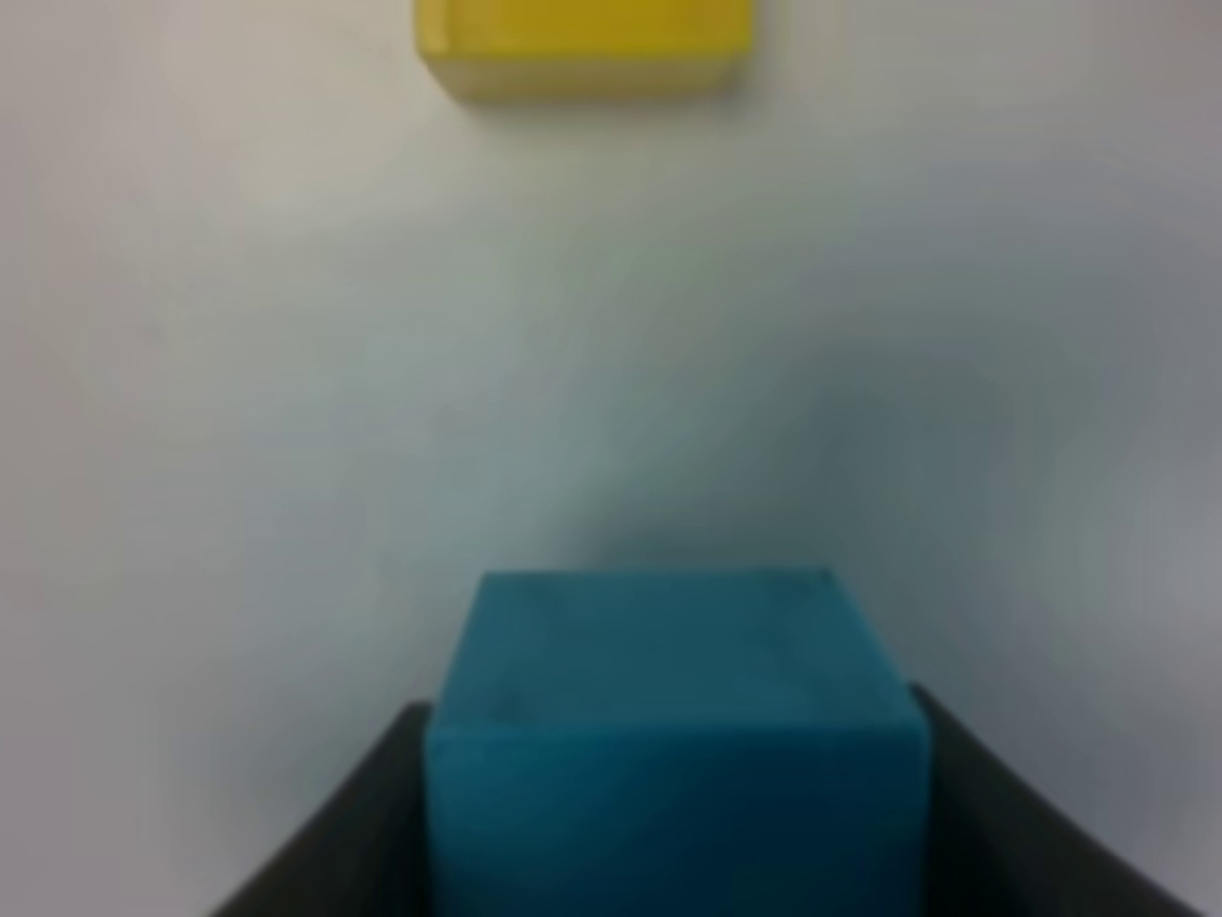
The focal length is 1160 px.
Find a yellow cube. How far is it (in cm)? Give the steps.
Position in the image: (589, 46)
Opposite edges: (419, 52), (753, 52)
Size in pixels = 753 - 419 = 334 px
Real size ≈ 4.0 cm
Distance from the camera = focal length * real size / size in pixels = 1160 * 4.0 / 334 = 13.9 cm
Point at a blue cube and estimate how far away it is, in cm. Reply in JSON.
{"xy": [674, 736], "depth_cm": 10.8}
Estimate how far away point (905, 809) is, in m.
0.111
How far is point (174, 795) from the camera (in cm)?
18.2
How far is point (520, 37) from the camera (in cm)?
14.0
